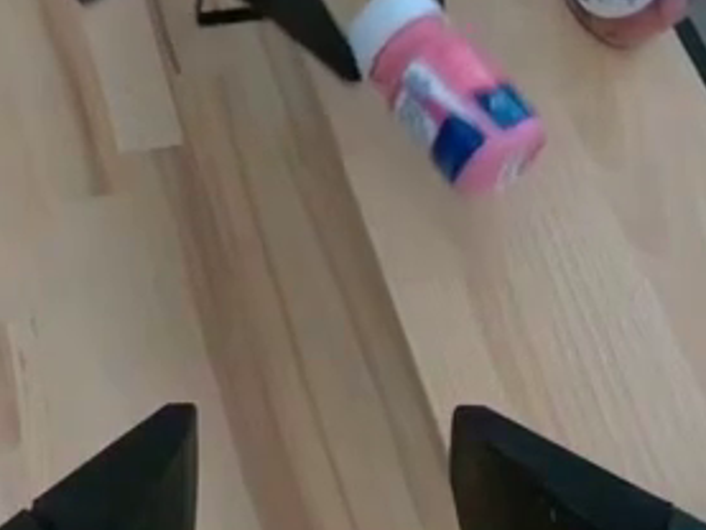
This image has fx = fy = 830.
Considering only the image's vertical axis, the way the pink bottle lies from the white cap near column 401, row 3 is down.
With the camera unmoved, the horizontal direction the pink bottle must move in to be centred is left.
